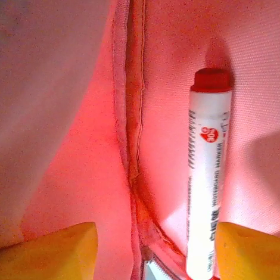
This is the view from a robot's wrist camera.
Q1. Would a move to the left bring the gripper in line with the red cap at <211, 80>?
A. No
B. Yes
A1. A

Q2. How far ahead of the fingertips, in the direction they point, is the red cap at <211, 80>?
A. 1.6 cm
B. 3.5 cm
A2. A

